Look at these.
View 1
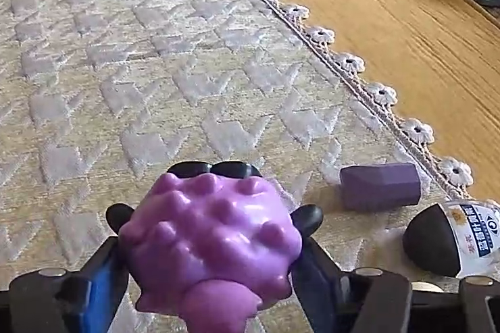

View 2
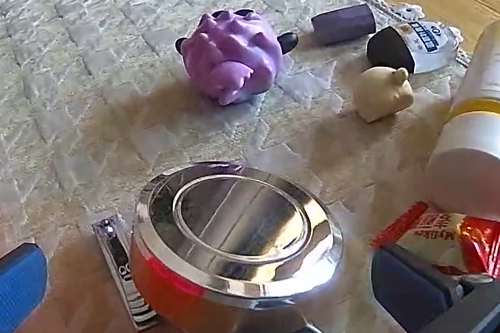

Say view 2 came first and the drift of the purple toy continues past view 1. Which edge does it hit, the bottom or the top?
the bottom
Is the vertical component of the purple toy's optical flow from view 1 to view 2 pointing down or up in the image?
up
